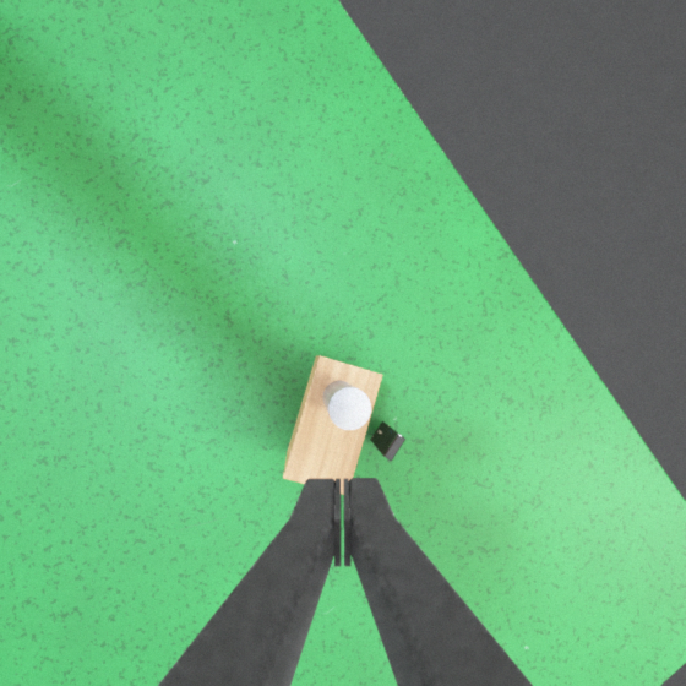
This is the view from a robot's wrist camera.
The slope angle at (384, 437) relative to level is 90°.
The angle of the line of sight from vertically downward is 6°.
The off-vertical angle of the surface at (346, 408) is 90°.
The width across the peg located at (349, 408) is 0.019 m.
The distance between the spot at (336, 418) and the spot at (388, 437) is 0.088 m.
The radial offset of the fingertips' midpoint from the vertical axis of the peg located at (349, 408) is 0.021 m.
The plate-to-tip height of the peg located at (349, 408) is 0.051 m.
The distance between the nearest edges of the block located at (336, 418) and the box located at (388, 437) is 0.017 m.
